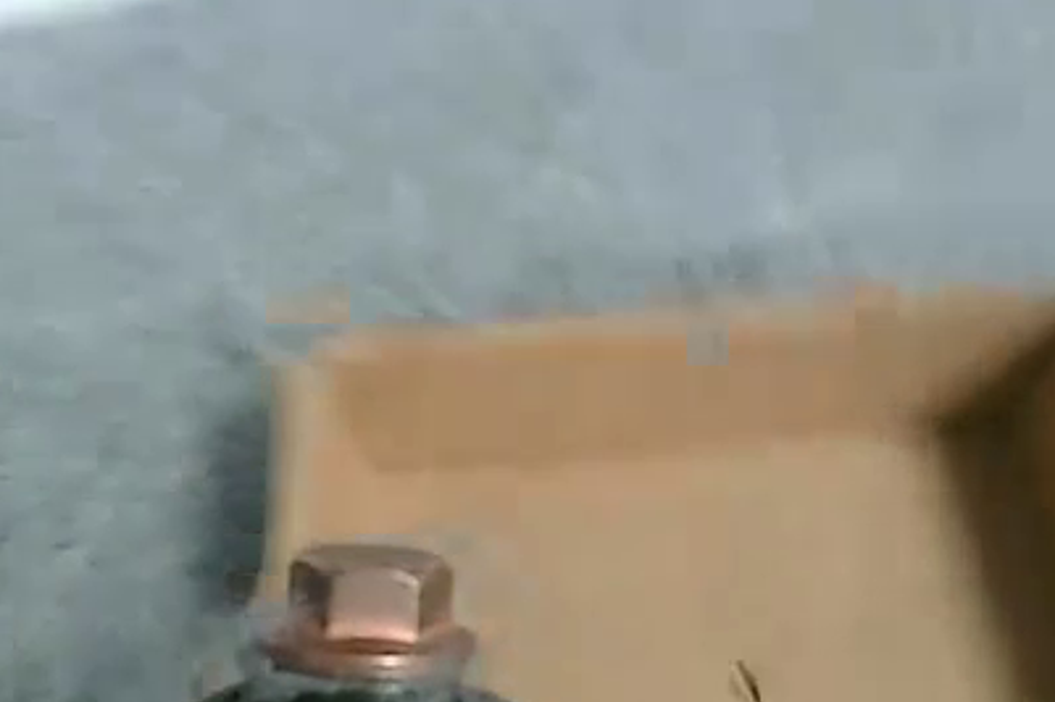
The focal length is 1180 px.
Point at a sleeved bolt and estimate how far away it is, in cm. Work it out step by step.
Position in the image: (374, 611)
Opposite edges: (285, 611), (453, 611)
Size in pixels = 453 - 285 = 168 px
Real size ≈ 1.7 cm
Depth = focal length * real size / size in pixels = 1180 * 1.7 / 168 = 11.9 cm
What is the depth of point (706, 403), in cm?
24.5
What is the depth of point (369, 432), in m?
0.254
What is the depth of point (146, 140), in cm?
34.2
